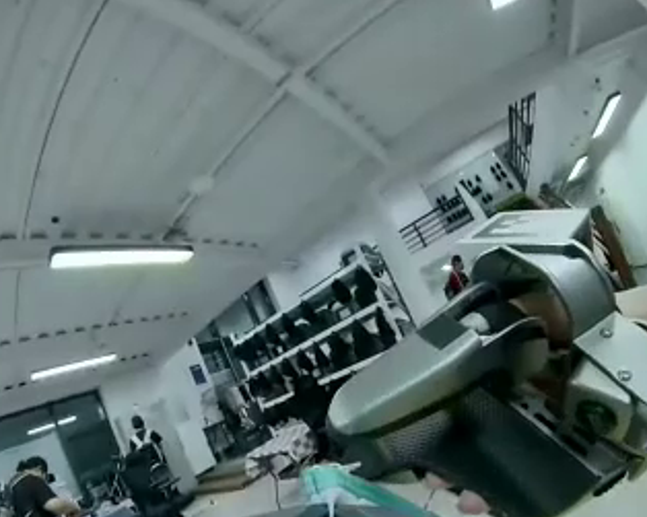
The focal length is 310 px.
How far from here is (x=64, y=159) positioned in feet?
5.693

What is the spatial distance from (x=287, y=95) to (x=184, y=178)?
102.1cm

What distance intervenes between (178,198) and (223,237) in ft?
3.249

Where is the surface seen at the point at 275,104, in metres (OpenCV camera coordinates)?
(-0.345, -1.142, 2.301)

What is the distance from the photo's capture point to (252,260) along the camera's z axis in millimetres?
4063

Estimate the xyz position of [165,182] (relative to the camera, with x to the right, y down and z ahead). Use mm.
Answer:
(-1244, -659, 2443)

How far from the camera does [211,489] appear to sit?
3885mm

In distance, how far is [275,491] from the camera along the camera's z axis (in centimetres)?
296.9

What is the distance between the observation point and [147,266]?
3.272 meters

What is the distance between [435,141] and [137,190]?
108.99 inches

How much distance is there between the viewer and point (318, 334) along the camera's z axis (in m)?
3.039

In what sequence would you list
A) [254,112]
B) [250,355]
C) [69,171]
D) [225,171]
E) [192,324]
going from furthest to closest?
[192,324], [250,355], [225,171], [254,112], [69,171]

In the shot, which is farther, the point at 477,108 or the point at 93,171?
the point at 477,108

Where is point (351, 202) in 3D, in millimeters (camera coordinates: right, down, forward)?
(317, -649, 3711)

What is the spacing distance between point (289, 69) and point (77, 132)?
4.328 ft

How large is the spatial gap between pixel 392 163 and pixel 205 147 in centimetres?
190.5

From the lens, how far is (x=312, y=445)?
236.9cm

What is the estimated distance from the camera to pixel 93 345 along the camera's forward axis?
3.949 m

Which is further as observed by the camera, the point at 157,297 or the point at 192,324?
the point at 192,324

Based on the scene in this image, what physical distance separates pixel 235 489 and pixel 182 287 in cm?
305.5

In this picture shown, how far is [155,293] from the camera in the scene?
3870mm

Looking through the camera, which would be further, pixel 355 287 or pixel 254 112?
pixel 355 287

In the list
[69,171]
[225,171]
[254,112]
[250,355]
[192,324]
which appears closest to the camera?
[69,171]
